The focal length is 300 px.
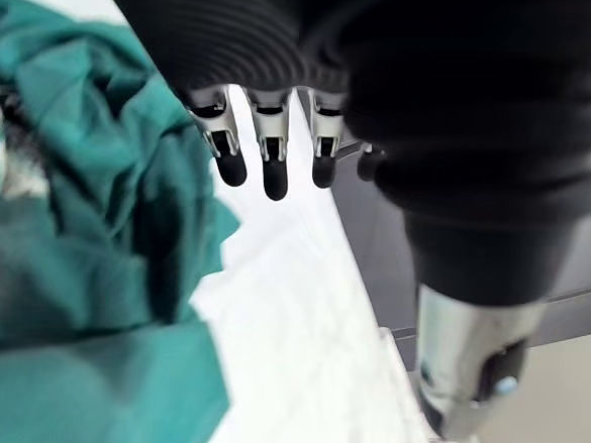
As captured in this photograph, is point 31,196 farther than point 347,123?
Yes

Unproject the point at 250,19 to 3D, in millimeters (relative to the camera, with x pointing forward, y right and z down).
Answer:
(63, -9, -40)

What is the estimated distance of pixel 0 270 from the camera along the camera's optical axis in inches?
4.41

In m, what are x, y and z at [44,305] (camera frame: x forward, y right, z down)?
(0.120, -0.096, 0.032)

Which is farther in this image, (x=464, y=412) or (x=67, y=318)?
(x=67, y=318)

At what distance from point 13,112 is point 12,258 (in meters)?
0.06

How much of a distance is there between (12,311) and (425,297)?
0.457 feet

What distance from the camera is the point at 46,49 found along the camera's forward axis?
0.15 meters

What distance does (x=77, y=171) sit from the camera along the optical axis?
0.477 ft

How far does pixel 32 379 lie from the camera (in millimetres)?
104

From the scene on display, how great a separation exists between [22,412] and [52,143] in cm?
10.5

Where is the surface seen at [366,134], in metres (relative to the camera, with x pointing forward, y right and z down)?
(0.062, 0.014, -0.018)

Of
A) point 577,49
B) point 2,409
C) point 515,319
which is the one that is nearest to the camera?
point 577,49

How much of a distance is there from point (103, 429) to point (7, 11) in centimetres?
18.0

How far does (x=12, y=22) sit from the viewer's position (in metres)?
0.14

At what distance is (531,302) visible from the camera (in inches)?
2.46

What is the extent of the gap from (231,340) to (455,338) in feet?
0.70

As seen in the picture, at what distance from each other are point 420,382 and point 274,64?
92 mm

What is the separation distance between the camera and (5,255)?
114 millimetres

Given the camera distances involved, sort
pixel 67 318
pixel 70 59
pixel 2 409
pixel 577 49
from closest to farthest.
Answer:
pixel 577 49
pixel 2 409
pixel 67 318
pixel 70 59

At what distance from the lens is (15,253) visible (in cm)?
11.7

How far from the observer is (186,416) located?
0.507 ft

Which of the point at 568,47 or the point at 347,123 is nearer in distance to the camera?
the point at 568,47
